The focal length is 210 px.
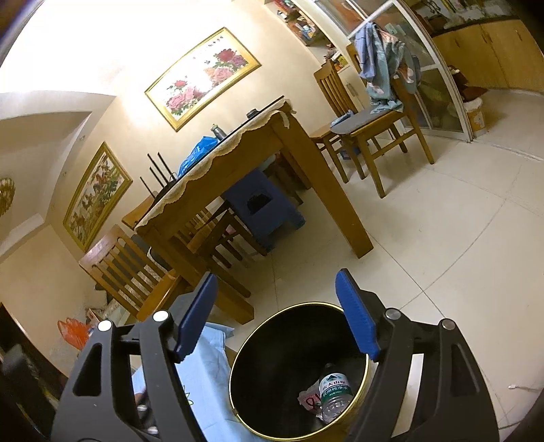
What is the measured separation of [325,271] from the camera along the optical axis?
1.041 m

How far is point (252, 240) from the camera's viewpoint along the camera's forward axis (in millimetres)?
1579

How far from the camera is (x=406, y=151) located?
1.368 m

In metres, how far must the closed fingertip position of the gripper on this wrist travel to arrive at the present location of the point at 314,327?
0.313

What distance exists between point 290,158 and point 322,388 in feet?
6.282

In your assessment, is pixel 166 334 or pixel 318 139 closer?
pixel 166 334

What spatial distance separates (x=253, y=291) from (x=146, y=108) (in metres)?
2.384

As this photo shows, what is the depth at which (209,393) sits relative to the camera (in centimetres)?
24.8

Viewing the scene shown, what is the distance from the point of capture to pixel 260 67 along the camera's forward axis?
1.888 m

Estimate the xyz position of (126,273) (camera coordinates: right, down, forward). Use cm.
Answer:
(-100.3, 37.2, 111.6)

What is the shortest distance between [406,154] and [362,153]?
23.78 inches

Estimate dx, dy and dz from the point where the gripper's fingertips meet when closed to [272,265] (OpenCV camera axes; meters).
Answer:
(-0.021, 0.287, 1.293)

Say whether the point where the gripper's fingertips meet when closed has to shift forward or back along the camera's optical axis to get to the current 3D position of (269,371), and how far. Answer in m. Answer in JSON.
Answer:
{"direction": "forward", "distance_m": 0.231}

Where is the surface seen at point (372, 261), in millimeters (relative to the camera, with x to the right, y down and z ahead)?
(451, 196, 878)

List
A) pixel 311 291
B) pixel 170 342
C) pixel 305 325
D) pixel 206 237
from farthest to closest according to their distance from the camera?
pixel 206 237, pixel 311 291, pixel 305 325, pixel 170 342

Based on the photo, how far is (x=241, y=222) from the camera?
1.652m

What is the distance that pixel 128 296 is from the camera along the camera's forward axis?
104.3 centimetres

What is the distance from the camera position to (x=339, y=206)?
32.70 inches

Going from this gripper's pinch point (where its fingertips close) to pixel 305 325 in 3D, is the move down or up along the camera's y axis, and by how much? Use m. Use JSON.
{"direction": "down", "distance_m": 0.177}

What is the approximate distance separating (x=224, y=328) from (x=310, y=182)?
1.968 ft

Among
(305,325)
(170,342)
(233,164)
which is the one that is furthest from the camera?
(233,164)

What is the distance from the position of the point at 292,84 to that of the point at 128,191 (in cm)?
246.7

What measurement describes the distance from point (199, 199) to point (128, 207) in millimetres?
2347

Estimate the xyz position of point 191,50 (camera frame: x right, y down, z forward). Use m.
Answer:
(-0.976, -1.968, 1.701)

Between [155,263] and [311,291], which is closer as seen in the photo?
[311,291]

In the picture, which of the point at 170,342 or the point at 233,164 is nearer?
the point at 170,342

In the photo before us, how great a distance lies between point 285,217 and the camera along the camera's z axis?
61.23 inches
